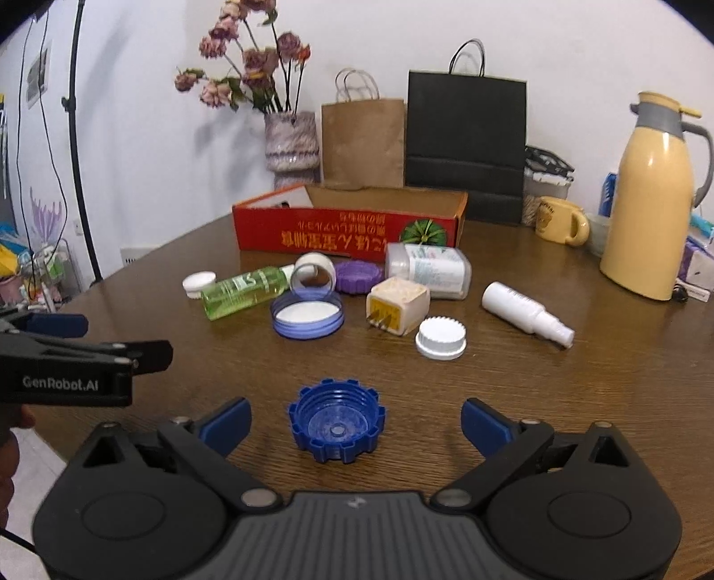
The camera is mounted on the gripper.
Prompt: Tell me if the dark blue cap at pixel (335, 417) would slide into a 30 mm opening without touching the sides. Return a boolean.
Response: False

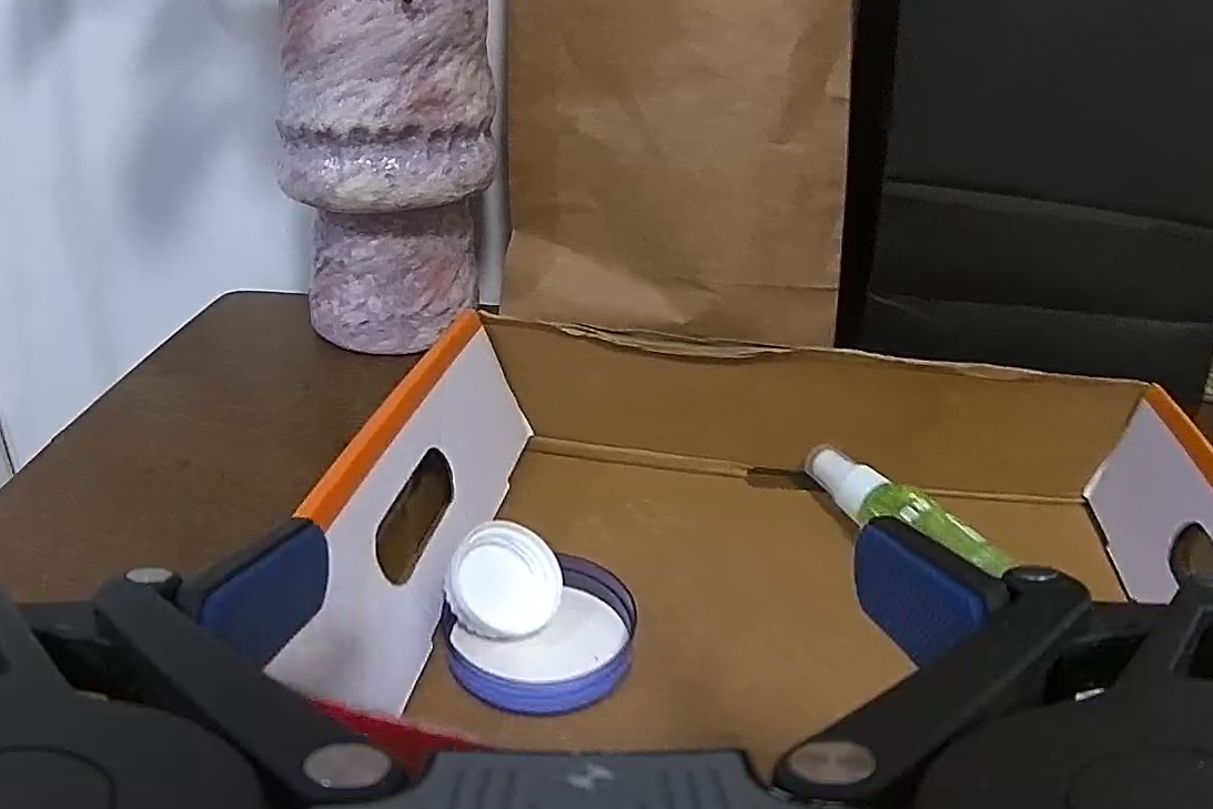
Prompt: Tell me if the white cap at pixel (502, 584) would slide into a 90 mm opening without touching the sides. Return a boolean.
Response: True

